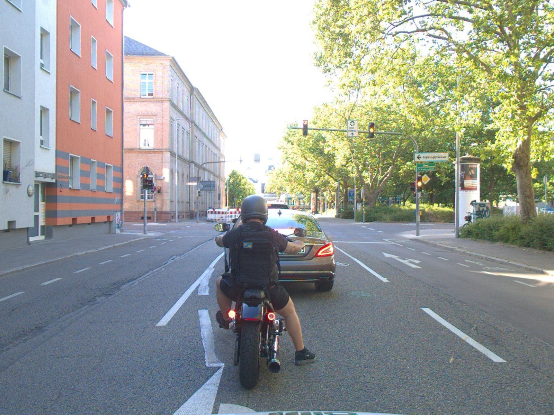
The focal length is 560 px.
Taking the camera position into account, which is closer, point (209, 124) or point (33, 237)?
point (33, 237)

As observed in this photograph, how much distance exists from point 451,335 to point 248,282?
308cm

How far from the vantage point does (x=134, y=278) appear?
12.2 m

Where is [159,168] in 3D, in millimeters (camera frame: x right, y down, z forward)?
(-10127, -3223, 48271)

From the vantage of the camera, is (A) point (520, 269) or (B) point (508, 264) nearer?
(A) point (520, 269)

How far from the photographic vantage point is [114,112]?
2965cm

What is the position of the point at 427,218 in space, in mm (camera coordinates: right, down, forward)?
(13962, 950, 51868)

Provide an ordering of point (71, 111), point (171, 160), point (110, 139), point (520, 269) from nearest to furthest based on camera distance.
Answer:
1. point (520, 269)
2. point (71, 111)
3. point (110, 139)
4. point (171, 160)

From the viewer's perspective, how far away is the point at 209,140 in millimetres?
76131

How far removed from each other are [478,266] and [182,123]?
146 ft

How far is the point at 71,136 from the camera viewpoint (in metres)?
23.4

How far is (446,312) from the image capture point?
821cm

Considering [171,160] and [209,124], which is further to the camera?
[209,124]

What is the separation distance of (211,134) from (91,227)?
178ft

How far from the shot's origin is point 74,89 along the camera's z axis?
23839 millimetres

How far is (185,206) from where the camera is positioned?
57255mm

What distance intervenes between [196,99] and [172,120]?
14.1 m

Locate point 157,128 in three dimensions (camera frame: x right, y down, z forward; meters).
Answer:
(-10.33, -6.47, 48.26)

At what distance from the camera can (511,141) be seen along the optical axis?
21633mm

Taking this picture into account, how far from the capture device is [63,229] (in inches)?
905

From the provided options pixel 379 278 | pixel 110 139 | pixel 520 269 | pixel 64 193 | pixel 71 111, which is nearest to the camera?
pixel 379 278

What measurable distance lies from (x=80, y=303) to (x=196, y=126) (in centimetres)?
5520

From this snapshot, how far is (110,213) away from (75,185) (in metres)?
4.61
